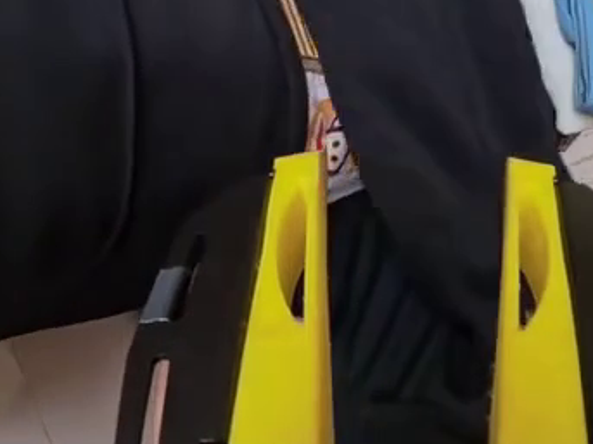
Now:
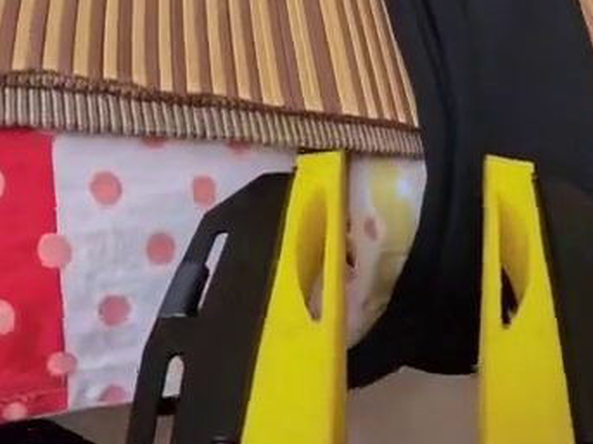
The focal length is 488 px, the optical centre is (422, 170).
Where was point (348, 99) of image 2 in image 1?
out of view
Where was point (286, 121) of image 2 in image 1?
out of view
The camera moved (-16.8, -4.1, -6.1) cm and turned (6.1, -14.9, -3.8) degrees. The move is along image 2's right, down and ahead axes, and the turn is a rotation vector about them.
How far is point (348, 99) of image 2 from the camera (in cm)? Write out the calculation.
Match in image 1: out of view, so can't triangulate
Estimated depth ≈ 21.5 cm
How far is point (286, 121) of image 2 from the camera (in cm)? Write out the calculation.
Match in image 1: out of view, so can't triangulate
Estimated depth ≈ 18.8 cm
